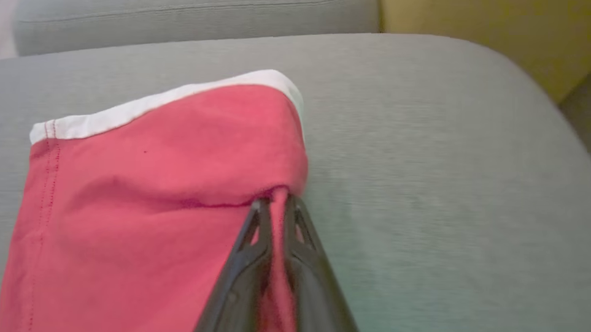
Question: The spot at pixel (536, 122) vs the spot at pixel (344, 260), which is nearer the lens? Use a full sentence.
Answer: Depth-wise, of the spot at pixel (536, 122) and the spot at pixel (344, 260), the nearer is the spot at pixel (344, 260).

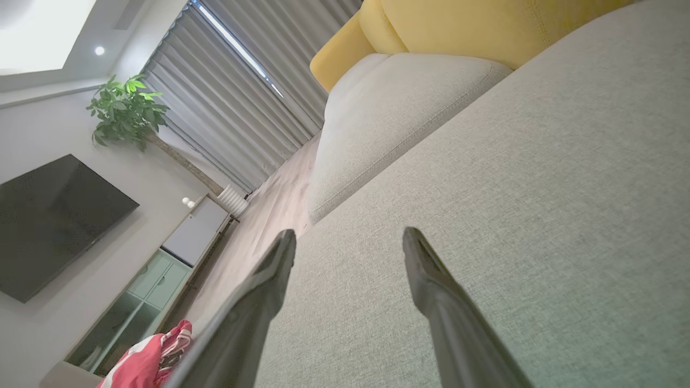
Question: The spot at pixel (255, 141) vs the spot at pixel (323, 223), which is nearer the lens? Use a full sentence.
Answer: Depth-wise, of the spot at pixel (255, 141) and the spot at pixel (323, 223), the nearer is the spot at pixel (323, 223).

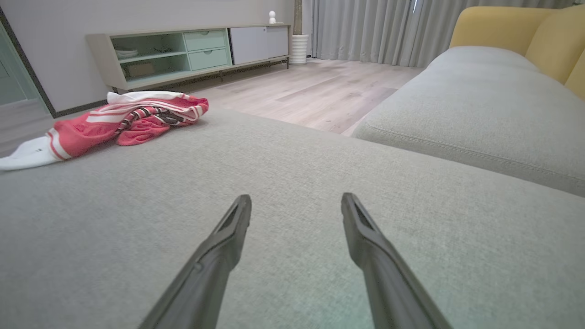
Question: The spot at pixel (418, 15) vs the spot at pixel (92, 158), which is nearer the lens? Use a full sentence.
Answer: Depth-wise, of the spot at pixel (418, 15) and the spot at pixel (92, 158), the nearer is the spot at pixel (92, 158).

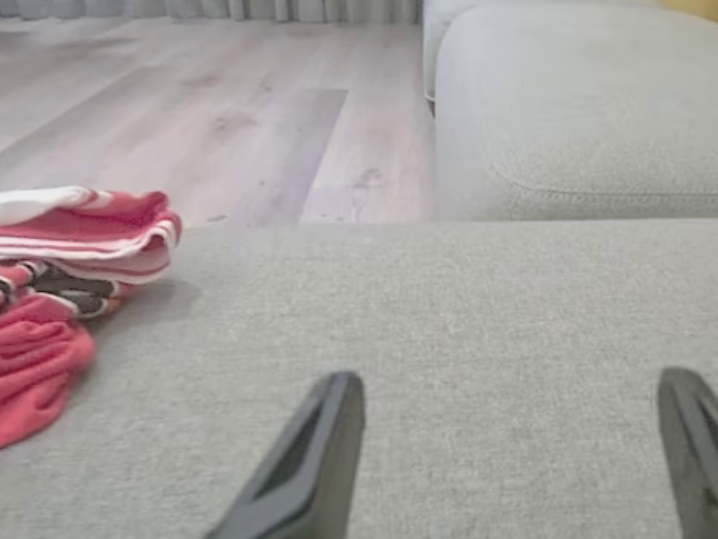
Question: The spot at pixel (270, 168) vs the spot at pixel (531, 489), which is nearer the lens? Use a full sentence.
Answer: Depth-wise, of the spot at pixel (270, 168) and the spot at pixel (531, 489), the nearer is the spot at pixel (531, 489).

